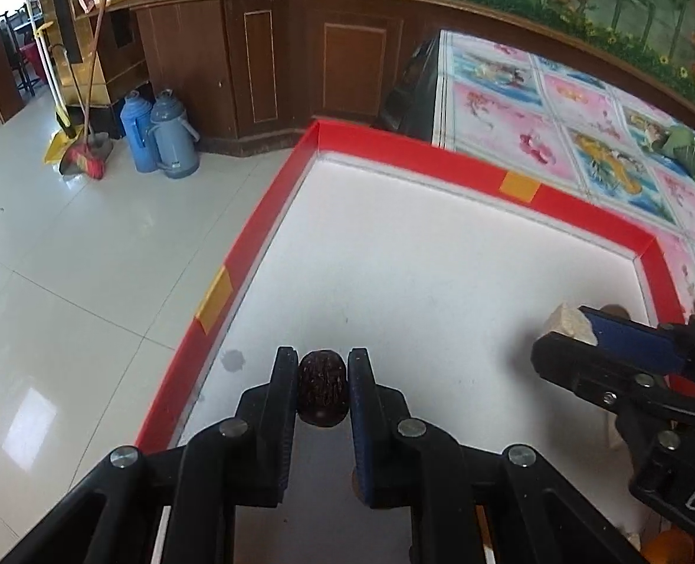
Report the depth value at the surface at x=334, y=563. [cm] 10.3 cm.
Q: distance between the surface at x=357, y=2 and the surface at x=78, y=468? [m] 1.708 m.
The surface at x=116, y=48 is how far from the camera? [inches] 50.1 in.
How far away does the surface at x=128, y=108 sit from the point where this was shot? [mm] 1176 mm.
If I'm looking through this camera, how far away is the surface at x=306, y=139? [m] 0.199 m.
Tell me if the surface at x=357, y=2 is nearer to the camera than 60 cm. No.
